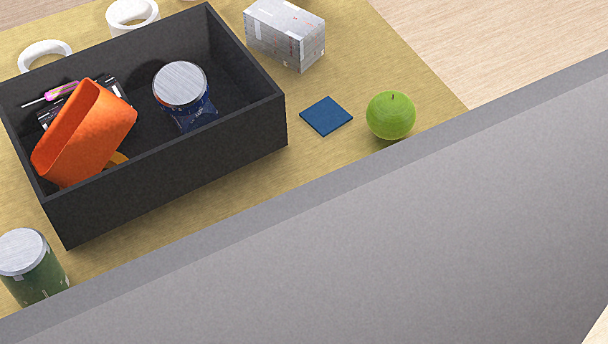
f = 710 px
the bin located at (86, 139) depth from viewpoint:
39.1 in
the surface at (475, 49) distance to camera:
102.8 in
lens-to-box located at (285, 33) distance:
47.5 in
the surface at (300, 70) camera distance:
49.2 in
